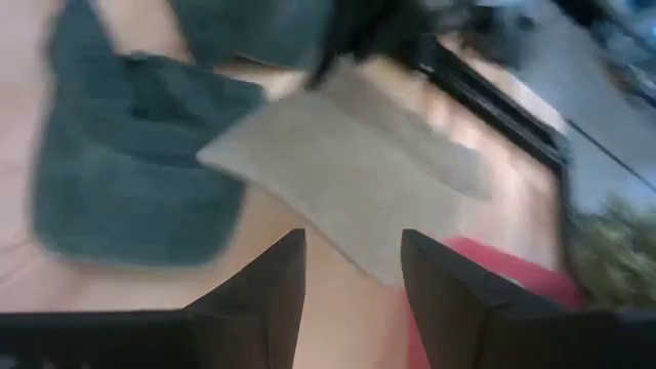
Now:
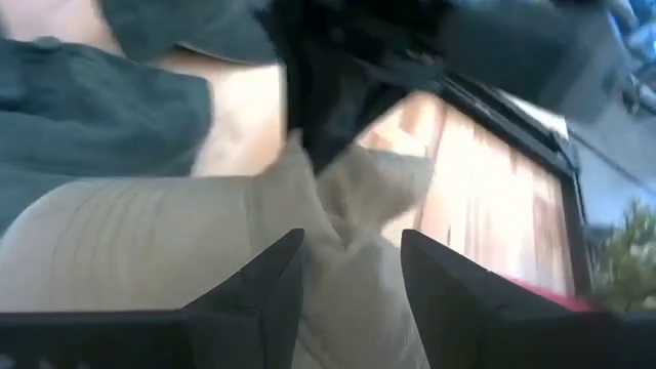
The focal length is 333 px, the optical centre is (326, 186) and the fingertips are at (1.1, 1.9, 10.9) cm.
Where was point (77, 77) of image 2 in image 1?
[167, 86]
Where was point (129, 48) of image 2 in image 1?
[199, 59]
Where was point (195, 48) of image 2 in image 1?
[248, 56]
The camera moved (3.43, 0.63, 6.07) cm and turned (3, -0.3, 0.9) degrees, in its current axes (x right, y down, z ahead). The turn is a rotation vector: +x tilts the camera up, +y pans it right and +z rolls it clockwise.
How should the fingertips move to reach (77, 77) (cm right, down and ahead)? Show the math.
Same point in image 1: (167, 86)
Lens distortion: small
With the camera's turn undone = (167, 86) rotated by (-3, 0.3, -0.9) degrees = (170, 107)
Shift in x = 170 - 77 = 93 px
Pixels from centre = 170 - 326 = -156 px
Depth = (focal length · move right - pixels from centre · move ahead) / shift = (333 · 3.43 - (-156) · 6.07) / 93 = (1142.19 - (-946.92)) / 93 = 2089.11 / 93 = 22.5 cm
Right of the camera ≈ -17.1 cm
Down from the camera ≈ -7.5 cm
From the fingertips = (right, down, depth) - fingertips = (-17.1, -7.5, 22.5) - (1.1, 1.9, 10.9) = (-18.2, -9.4, 11.6) cm
Between the fingers? no
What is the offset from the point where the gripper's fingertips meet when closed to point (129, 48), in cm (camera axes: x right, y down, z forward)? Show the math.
Same point in image 1: (199, 59)
Lens distortion: small
With the camera's turn undone = (199, 59) rotated by (-3, 0.3, -0.9) degrees = (201, 81)
Shift in x = 201 - 129 = 72 px
Pixels from centre = 201 - 326 = -125 px
Depth = (focal length · move right - pixels from centre · move ahead) / shift = (333 · 3.43 - (-125) · 6.07) / 72 = (1142.19 - (-758.75)) / 72 = 1900.94 / 72 = 26.4 cm
Right of the camera ≈ -15.8 cm
Down from the camera ≈ -11.1 cm
From the fingertips = (right, down, depth) - fingertips = (-15.8, -11.1, 26.4) - (1.1, 1.9, 10.9) = (-16.9, -13.0, 15.5) cm
Between the fingers? no
